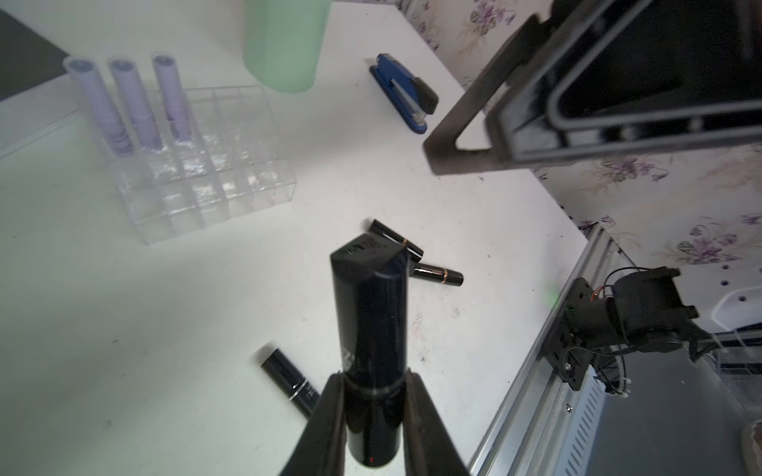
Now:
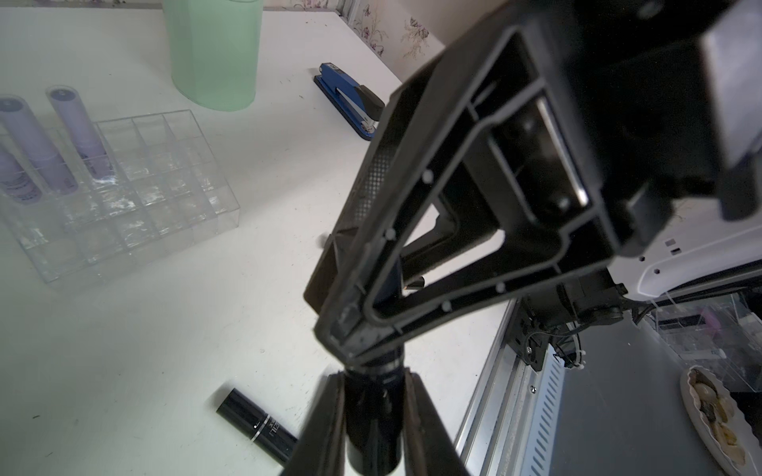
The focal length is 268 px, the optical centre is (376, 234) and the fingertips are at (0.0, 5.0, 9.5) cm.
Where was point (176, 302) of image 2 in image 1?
[233, 262]
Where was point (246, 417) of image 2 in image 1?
[286, 376]
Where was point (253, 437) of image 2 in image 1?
[290, 397]
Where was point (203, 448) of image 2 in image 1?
[246, 397]
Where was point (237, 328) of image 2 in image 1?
[284, 294]
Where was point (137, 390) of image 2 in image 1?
[196, 334]
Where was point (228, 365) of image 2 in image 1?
[272, 327]
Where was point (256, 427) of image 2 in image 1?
[294, 388]
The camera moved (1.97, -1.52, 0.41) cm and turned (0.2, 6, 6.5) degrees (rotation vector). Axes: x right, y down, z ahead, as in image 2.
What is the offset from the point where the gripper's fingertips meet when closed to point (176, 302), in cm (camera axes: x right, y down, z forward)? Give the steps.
In image 1: (233, 262)
Lens distortion: small
With the camera's turn undone = (233, 262) rotated by (-0.2, -6, -6.5) degrees = (199, 283)
Shift in x = 199 − 176 = 23 px
Pixels from centre = 199 − 376 = -177 px
Depth = (focal length × move right − pixels from centre × move ahead) / shift = (268 × 1.97 − (-177) × 0.41) / 23 = (527.96 − (-72.57)) / 23 = 600.53 / 23 = 26.1 cm
Right of the camera ≈ -19.5 cm
Down from the camera ≈ 6.2 cm
Offset = (right, down, depth) − fingertips = (-19.5, 6.2, 26.1) − (0.0, 5.0, 9.5) = (-19.5, 1.2, 16.6) cm
Between the fingers? no
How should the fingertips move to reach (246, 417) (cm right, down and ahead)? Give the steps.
In image 1: (286, 376)
Lens distortion: small
With the camera's turn undone = (286, 376) rotated by (-0.2, -6, -6.5) degrees = (271, 394)
Shift in x = 271 − 246 = 25 px
Pixels from centre = 271 − 376 = -105 px
Depth = (focal length × move right − pixels from centre × move ahead) / shift = (268 × 1.97 − (-105) × 0.41) / 25 = (527.96 − (-43.05)) / 25 = 571.01 / 25 = 22.8 cm
Right of the camera ≈ -11.1 cm
Down from the camera ≈ 14.6 cm
Offset = (right, down, depth) − fingertips = (-11.1, 14.6, 22.8) − (0.0, 5.0, 9.5) = (-11.1, 9.6, 13.3) cm
Between the fingers? no
